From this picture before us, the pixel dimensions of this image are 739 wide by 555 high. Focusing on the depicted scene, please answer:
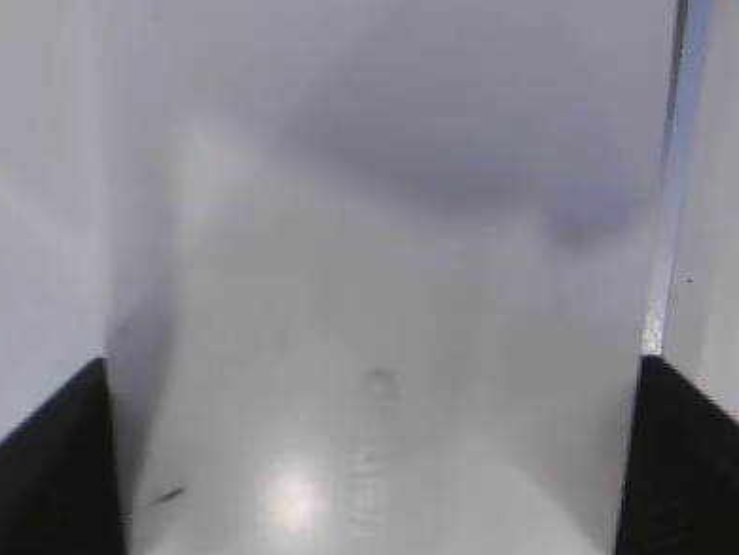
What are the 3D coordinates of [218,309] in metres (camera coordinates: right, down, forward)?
(-0.016, 0.003, 0.101)

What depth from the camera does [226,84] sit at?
0.300ft

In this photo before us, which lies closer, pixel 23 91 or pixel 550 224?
pixel 550 224

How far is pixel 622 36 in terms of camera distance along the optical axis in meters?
0.091

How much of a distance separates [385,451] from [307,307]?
0.067ft

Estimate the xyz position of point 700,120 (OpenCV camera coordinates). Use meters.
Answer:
(0.070, -0.033, 0.195)

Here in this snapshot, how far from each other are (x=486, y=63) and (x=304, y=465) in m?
0.050

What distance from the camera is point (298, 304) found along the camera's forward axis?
0.100 m

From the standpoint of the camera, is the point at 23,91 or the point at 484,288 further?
the point at 23,91

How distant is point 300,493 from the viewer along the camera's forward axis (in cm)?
11.1

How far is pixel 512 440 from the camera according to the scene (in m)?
0.109

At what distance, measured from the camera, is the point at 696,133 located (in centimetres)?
19.6

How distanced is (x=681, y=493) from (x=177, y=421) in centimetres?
5.5

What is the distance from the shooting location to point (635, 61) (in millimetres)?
92

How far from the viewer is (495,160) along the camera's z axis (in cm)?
9.5

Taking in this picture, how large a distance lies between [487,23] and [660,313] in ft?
0.451

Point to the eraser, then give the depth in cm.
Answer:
[385, 235], 9.8 cm
